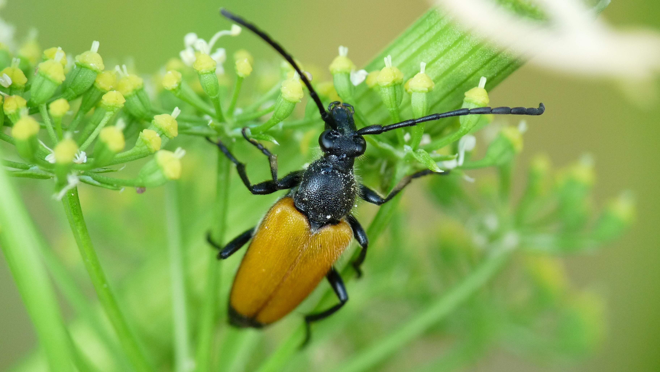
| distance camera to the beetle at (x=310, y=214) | 5.4 centimeters |
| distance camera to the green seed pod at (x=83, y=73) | 4.4 centimeters |
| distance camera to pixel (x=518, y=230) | 6.0 centimeters |
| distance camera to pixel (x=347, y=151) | 5.1 centimeters |
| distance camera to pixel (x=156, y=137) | 4.4 centimeters |
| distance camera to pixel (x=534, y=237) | 6.0 centimeters |
